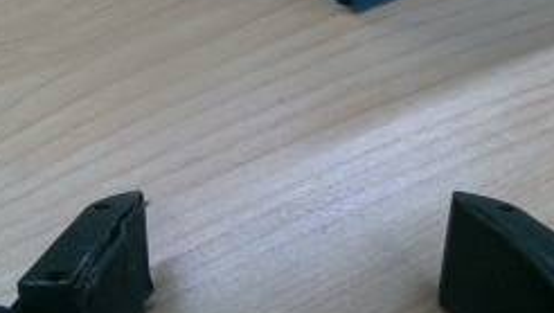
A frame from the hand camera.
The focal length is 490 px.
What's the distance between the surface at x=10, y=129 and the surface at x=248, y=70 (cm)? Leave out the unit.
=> 6.7
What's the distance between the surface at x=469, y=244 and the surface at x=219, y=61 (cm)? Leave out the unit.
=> 8.8
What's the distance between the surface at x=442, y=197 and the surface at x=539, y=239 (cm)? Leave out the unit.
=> 4.7
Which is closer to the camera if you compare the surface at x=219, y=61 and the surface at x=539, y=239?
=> surface at x=539, y=239
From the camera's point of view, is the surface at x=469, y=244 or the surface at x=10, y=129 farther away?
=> surface at x=10, y=129
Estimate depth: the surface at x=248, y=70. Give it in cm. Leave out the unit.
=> 14.2
